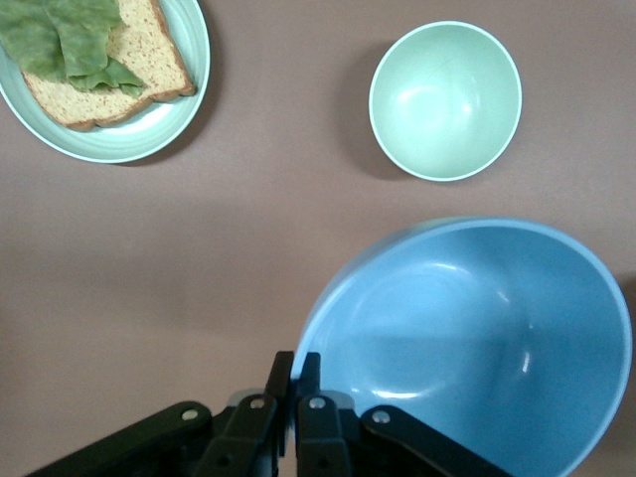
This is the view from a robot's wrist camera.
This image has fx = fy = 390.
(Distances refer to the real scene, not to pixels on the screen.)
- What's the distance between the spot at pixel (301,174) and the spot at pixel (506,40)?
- ~24.4 cm
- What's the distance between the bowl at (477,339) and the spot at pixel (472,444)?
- ~5.1 cm
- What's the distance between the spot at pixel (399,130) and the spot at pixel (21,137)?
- ~37.9 cm
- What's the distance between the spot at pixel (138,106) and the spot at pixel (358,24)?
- ~22.7 cm
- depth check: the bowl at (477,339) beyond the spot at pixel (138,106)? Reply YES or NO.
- NO
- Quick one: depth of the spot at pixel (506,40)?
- ~38.1 cm
